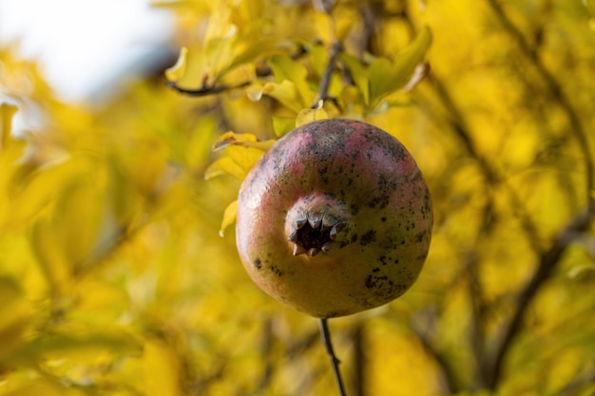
Determine whether the dried calyx at pixel (x=314, y=229) is narrower than 1 cm.

no

Hey, how wide's the pomegranate at pixel (x=335, y=218) (centimetres)? A rough figure will do.

8 cm

Please give distance of the pomegranate at pixel (x=335, y=218) from the dried calyx at pixel (x=314, y=229). I need it in centimetres. A rough figure will do.

1 cm

Does the leaf at pixel (x=397, y=68) stretch wider than 3 cm?

no

